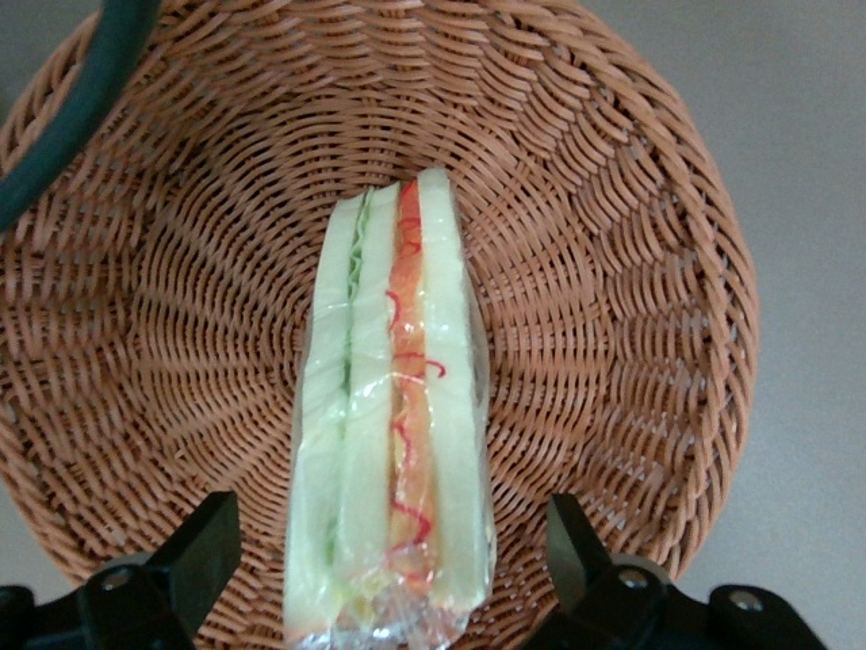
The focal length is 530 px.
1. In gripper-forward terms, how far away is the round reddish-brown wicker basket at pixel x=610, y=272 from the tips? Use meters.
about 0.06 m
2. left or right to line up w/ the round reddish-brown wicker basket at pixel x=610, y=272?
right
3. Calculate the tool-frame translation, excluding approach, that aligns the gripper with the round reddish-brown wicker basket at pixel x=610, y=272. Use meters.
right: 0.08 m; up: 0.07 m
